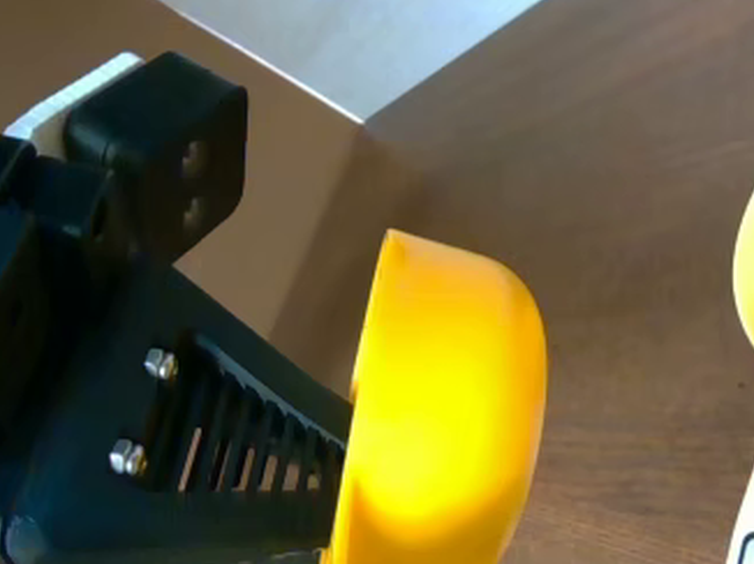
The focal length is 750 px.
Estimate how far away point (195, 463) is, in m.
0.146
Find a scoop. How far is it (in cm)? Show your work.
Position in the image: (442, 419)
Opposite edges: (355, 413), (541, 439)
Apparent span = √((541 − 355)² + (439 − 413)²) = 188 px
Real span ≈ 2.8 cm
Distance from the camera = focal length × real span / apparent span = 750 × 2.8 / 188 = 11.2 cm
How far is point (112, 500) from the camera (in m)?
0.129
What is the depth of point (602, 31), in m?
0.540
